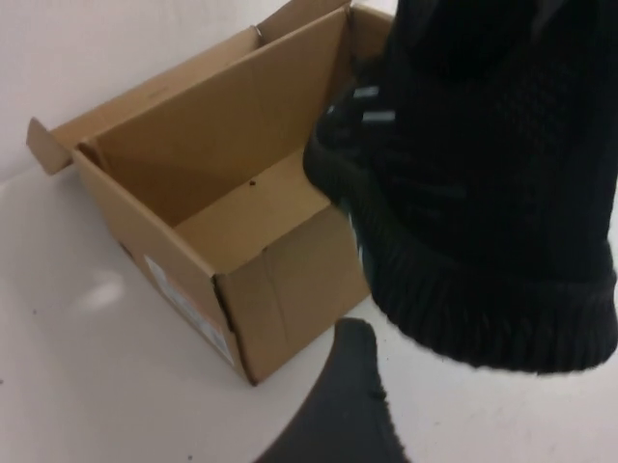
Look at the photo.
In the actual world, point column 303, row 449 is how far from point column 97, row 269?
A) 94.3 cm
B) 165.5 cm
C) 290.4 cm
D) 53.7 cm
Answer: D)
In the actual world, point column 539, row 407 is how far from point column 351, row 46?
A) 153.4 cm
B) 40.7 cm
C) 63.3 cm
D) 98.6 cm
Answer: B)
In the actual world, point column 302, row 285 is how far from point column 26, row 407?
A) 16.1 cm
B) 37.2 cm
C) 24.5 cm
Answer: C)
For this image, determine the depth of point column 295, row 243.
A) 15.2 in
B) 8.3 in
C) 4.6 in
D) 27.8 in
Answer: A)
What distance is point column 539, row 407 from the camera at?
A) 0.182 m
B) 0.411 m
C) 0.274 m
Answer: B)
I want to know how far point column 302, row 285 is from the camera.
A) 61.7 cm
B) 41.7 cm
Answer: B)
